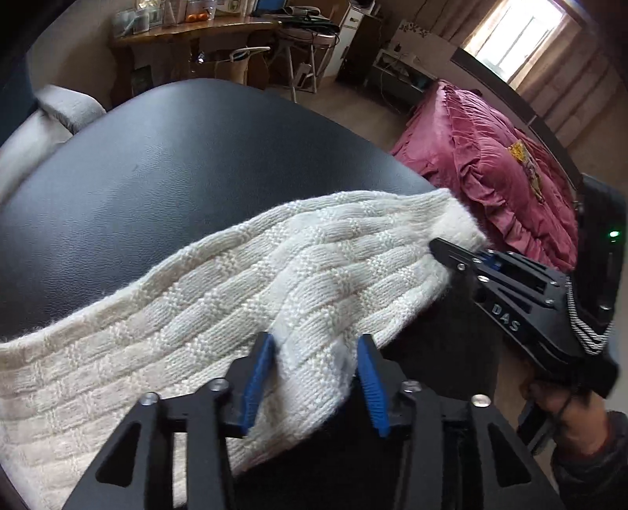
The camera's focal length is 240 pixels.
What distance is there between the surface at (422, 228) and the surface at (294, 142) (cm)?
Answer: 14.3
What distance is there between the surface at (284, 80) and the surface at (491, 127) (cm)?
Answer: 115.7
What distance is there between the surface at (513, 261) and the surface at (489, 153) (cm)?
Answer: 55.1
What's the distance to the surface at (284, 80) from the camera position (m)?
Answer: 1.092
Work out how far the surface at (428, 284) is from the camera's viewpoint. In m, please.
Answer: 0.155
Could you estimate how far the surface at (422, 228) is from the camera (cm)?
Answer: 18.1
